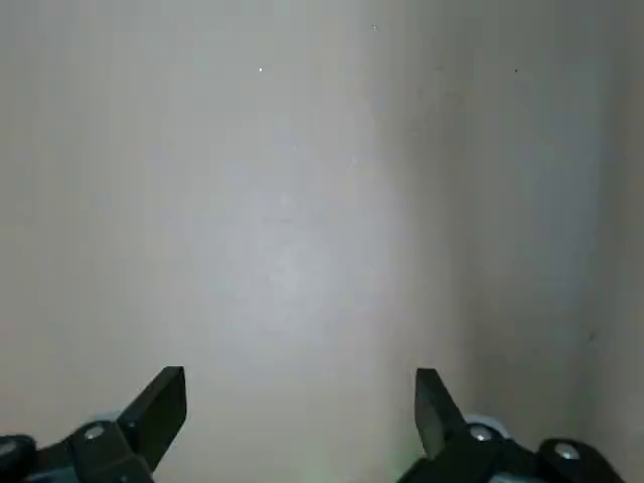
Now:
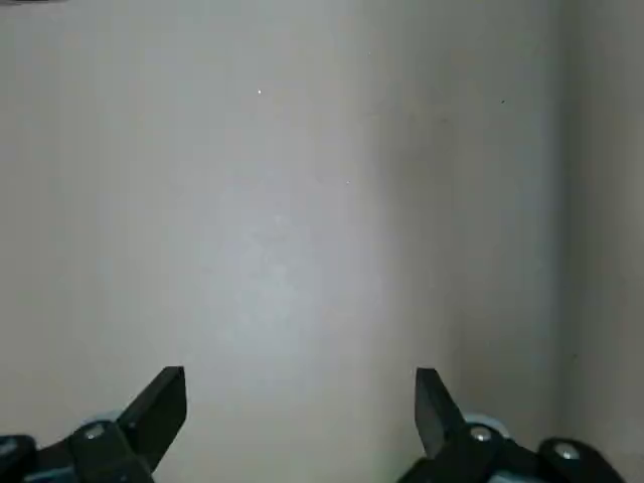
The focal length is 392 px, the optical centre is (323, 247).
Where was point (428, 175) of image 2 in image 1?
[437, 151]
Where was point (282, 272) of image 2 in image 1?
[289, 255]
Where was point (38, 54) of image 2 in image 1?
[36, 39]
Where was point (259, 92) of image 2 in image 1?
[260, 69]
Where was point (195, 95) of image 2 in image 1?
[195, 75]
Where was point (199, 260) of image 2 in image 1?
[206, 244]
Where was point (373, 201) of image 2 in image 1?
[381, 180]
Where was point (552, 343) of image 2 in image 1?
[569, 323]
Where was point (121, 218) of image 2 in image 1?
[126, 204]
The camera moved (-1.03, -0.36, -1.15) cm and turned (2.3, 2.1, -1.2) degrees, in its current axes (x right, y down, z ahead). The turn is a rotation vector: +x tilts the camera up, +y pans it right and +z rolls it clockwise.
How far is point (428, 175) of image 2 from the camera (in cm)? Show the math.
In image 1: (437, 151)
Lens distortion: small
Without the rotation = (437, 151) rotated by (-2.3, -2.1, 1.2) degrees = (422, 171)
Parallax in x = 422 - 428 = -6 px, too small to triangulate
Estimated depth ≈ 55.3 cm
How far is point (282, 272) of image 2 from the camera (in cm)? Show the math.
In image 1: (289, 255)
Lens distortion: small
Without the rotation = (289, 255) rotated by (-2.3, -2.1, 1.2) degrees = (274, 270)
Parallax in x = 274 - 282 = -8 px, too small to triangulate
Estimated depth ≈ 58.4 cm
